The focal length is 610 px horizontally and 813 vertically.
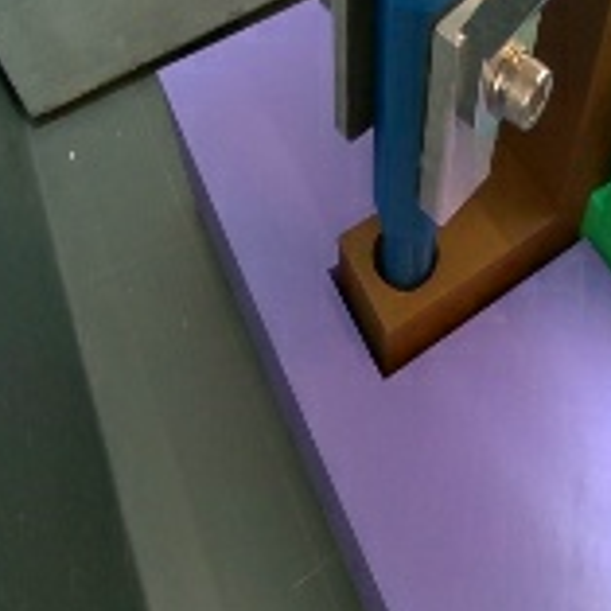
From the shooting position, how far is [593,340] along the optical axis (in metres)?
0.167

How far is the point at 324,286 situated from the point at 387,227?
0.106 feet

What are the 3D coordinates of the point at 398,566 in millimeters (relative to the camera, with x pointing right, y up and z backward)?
(23, -47, -148)

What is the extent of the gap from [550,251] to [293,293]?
0.080m

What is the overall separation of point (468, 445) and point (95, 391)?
0.489 feet

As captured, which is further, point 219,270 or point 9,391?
point 219,270

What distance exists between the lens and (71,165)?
0.299 meters

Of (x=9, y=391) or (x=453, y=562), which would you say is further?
(x=9, y=391)

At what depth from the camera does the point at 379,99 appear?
0.138m

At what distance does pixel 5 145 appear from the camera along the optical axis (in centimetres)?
28.1

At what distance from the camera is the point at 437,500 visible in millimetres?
153

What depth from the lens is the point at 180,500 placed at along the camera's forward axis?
0.220 m

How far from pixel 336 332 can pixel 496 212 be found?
5.5 cm

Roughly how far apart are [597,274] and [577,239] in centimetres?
1.4

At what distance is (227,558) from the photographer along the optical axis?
0.209 m

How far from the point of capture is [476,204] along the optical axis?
18.0 cm

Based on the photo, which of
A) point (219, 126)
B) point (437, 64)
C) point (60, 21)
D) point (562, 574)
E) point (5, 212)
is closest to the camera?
point (437, 64)

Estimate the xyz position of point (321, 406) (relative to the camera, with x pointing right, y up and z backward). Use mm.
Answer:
(5, -21, -169)

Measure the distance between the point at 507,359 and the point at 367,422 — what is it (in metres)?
0.042

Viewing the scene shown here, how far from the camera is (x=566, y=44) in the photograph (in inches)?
5.63

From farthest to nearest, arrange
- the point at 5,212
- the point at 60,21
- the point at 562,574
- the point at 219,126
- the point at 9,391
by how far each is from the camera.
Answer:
1. the point at 60,21
2. the point at 5,212
3. the point at 219,126
4. the point at 9,391
5. the point at 562,574

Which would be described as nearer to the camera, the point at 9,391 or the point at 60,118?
the point at 9,391

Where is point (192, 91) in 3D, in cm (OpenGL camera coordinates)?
(-4.2, 6.0, -23.1)
